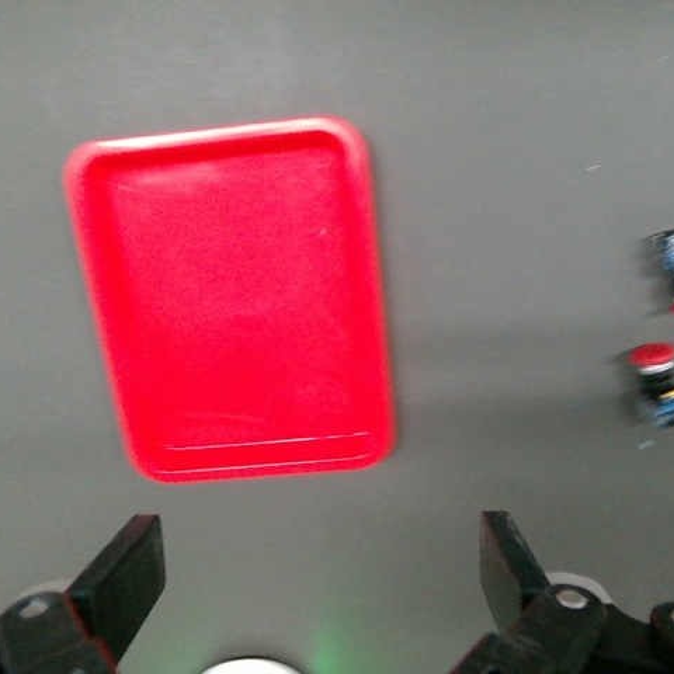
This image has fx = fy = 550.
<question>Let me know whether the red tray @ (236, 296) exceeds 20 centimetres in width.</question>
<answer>Yes</answer>
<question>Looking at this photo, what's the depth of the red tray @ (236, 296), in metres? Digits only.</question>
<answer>0.531</answer>
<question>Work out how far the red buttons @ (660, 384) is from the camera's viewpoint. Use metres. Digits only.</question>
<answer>0.525</answer>
